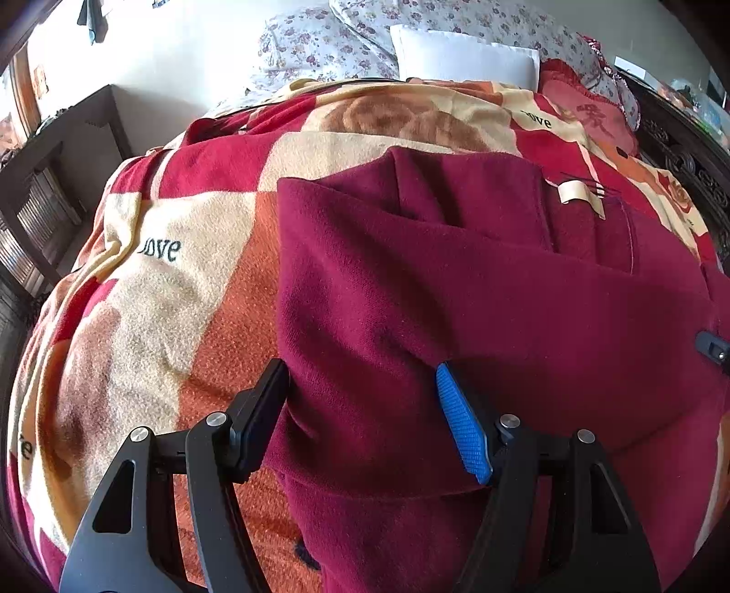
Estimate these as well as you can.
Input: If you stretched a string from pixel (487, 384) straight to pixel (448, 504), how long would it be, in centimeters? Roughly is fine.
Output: 6
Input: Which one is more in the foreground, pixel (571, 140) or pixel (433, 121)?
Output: pixel (433, 121)
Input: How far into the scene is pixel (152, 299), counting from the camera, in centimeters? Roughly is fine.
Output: 14
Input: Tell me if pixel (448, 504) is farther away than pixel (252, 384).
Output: Nope
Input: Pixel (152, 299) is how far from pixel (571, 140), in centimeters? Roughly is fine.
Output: 53
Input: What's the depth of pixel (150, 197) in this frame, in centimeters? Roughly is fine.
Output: 20
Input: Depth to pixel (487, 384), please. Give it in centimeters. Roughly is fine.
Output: 12
